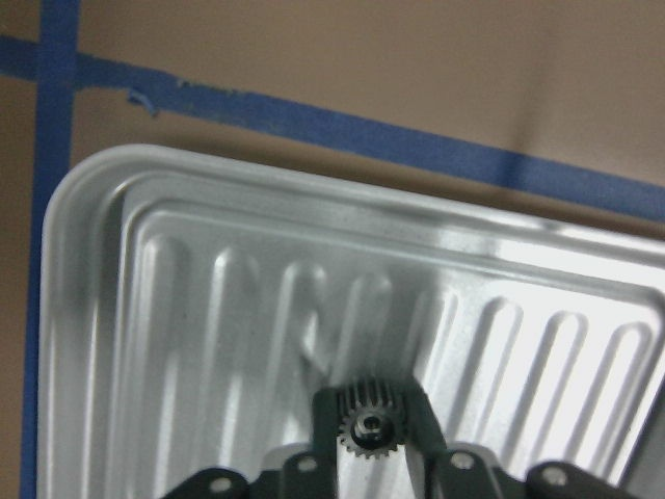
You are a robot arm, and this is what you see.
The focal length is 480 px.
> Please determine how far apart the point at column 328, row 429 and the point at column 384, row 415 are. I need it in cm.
1.9
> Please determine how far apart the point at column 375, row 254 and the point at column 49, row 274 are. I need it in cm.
9.2
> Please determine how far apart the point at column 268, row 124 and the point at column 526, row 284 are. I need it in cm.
8.8
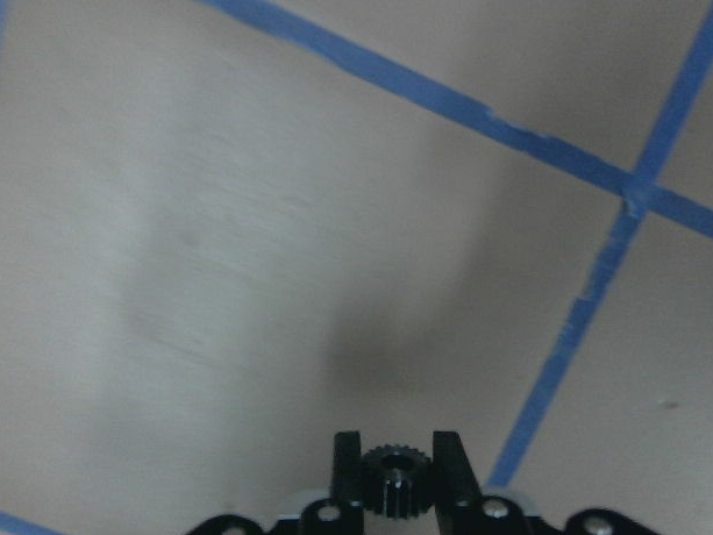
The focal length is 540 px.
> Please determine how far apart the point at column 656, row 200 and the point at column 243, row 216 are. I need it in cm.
15.2
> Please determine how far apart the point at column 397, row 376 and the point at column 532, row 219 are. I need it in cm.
8.0
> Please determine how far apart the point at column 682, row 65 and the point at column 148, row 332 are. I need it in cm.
21.7
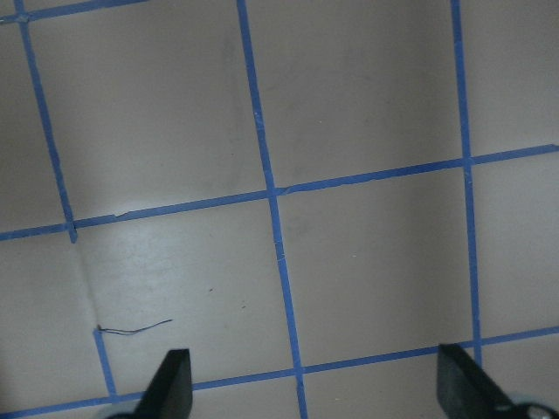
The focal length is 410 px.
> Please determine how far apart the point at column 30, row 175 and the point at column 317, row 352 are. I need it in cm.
41.3
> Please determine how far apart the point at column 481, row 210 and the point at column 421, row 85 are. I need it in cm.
17.1
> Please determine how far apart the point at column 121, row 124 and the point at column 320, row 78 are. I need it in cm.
23.3
